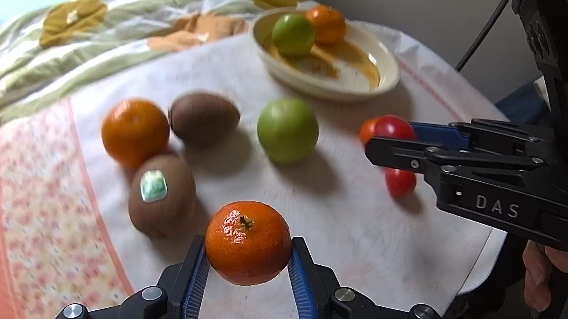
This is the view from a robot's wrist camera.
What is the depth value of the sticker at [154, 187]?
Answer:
approximately 6.6 inches
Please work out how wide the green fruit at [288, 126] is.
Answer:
approximately 1.9 inches
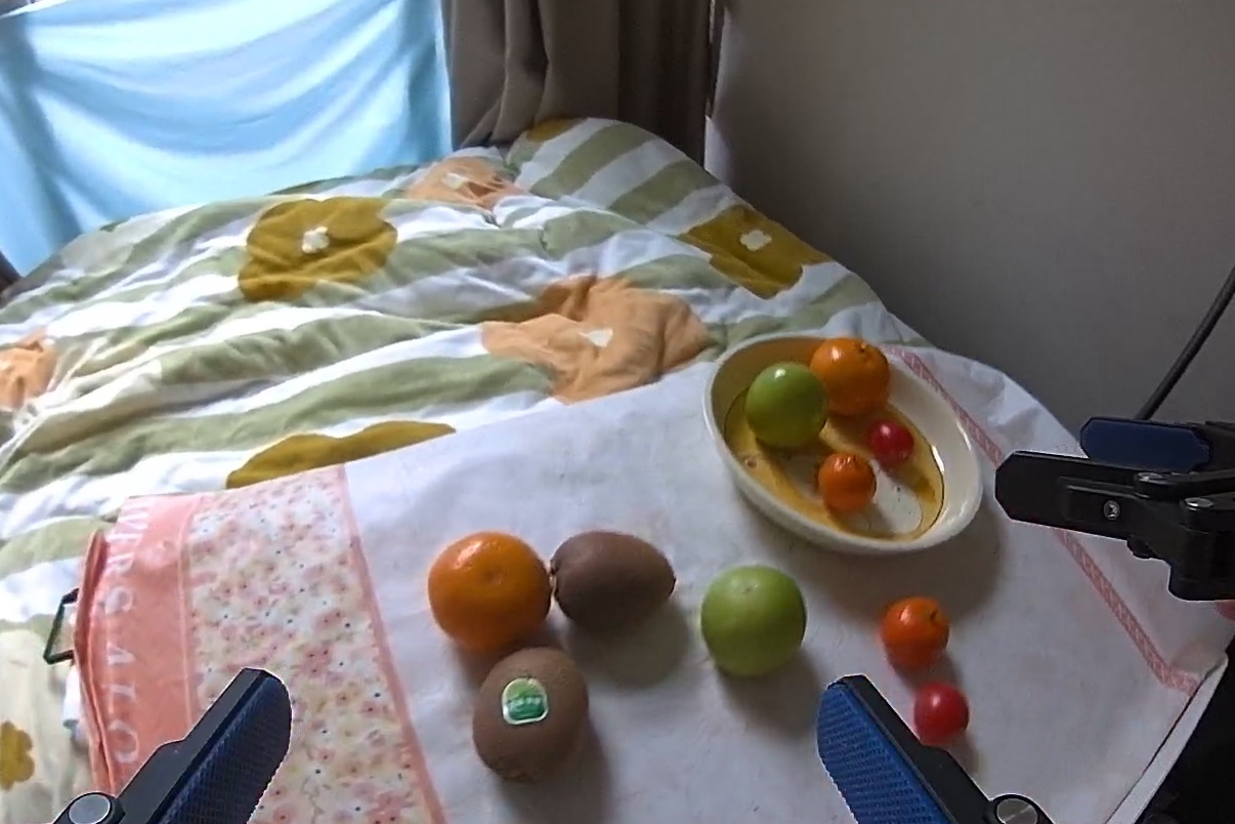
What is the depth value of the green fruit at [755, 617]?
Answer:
approximately 10.6 inches
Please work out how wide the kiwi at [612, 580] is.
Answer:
approximately 2.2 inches
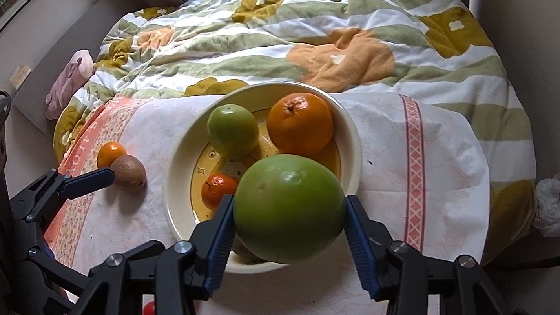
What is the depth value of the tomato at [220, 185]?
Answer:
approximately 8.0 inches
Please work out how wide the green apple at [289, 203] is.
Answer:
approximately 1.9 inches
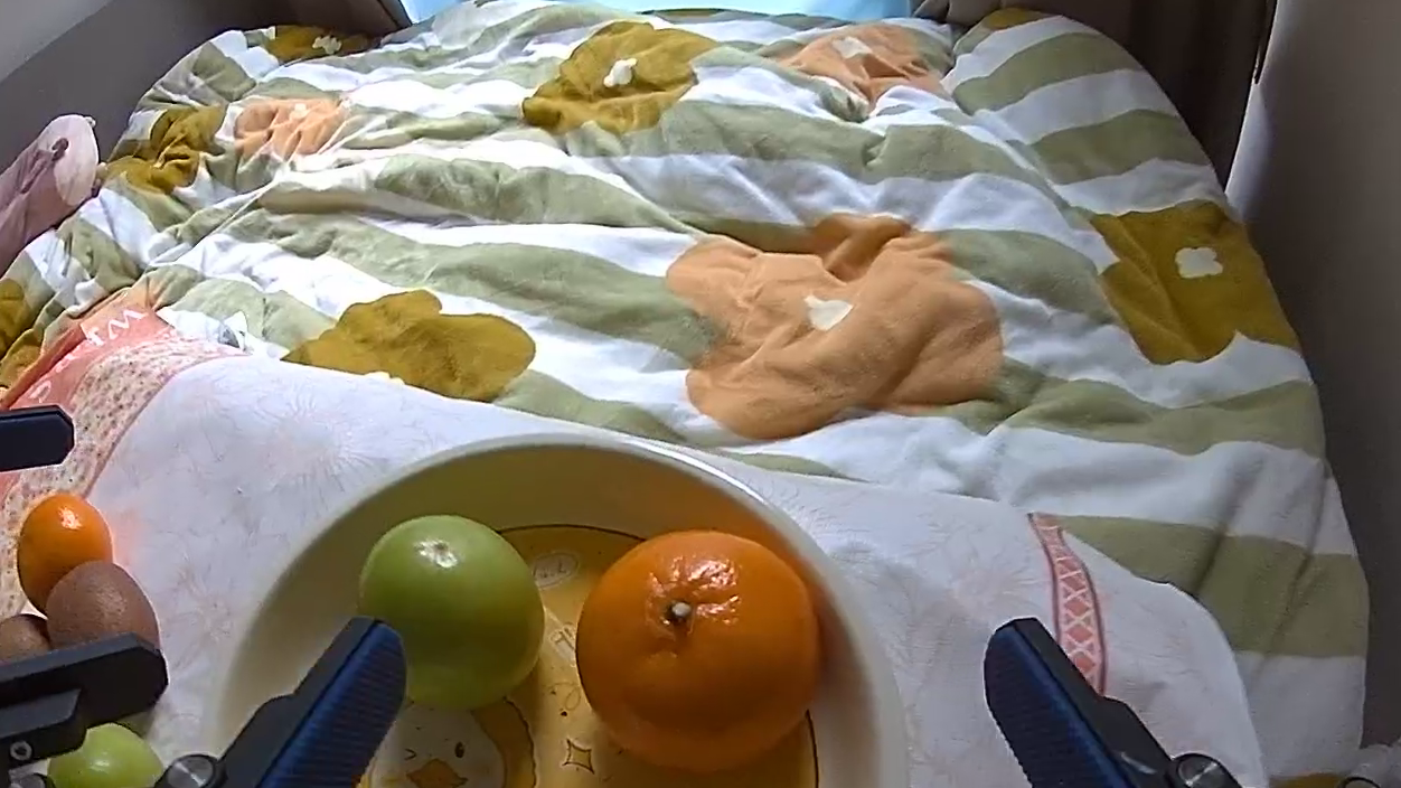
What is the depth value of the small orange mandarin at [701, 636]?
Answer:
approximately 5.7 inches
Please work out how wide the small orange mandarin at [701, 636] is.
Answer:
approximately 2.2 inches
